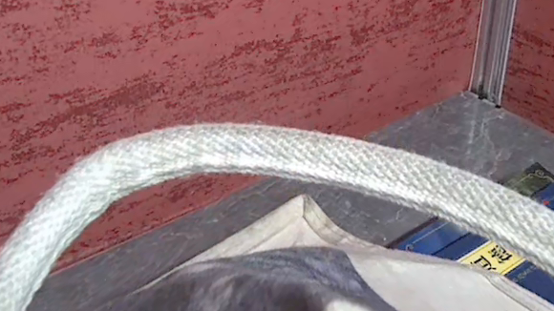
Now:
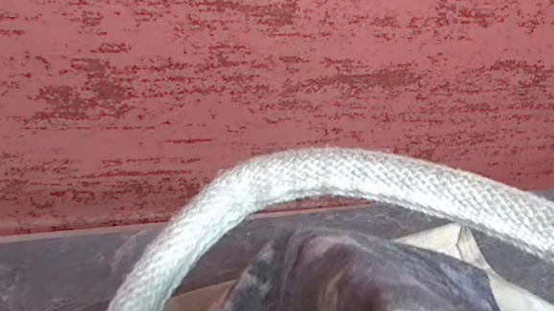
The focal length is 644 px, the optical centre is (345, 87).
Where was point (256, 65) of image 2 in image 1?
out of view
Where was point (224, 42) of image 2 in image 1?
out of view
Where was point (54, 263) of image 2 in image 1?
out of view
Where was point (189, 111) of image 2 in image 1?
out of view
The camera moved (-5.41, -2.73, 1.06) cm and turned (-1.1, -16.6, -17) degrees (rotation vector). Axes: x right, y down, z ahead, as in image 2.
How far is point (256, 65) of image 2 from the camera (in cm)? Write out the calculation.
Match in image 1: out of view, so can't triangulate
Depth by eye ≈ 52.6 cm
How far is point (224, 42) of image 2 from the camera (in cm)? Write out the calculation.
Match in image 1: out of view, so can't triangulate
Depth by eye ≈ 50.6 cm
